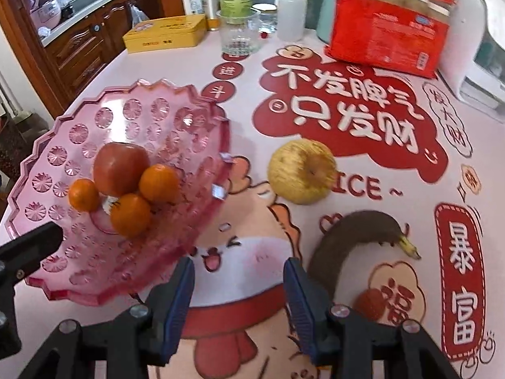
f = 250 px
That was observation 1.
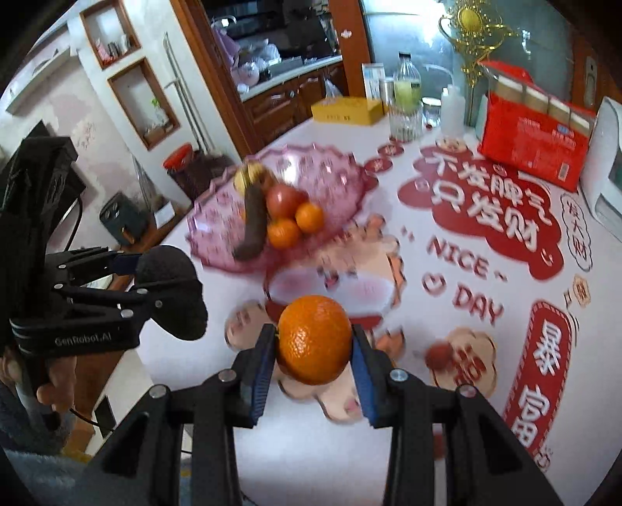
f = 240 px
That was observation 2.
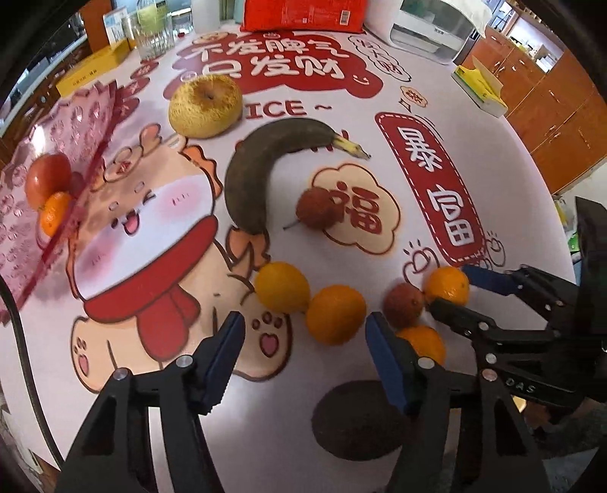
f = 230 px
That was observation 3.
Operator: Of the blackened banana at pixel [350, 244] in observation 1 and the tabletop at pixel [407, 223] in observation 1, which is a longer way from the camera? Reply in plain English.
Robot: Depth comparison of the blackened banana at pixel [350, 244] in observation 1 and the tabletop at pixel [407, 223] in observation 1: the farther is the tabletop.
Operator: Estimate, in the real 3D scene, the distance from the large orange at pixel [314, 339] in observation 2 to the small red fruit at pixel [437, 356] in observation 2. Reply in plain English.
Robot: The large orange at pixel [314, 339] in observation 2 and the small red fruit at pixel [437, 356] in observation 2 sit about 16.6 centimetres from each other.
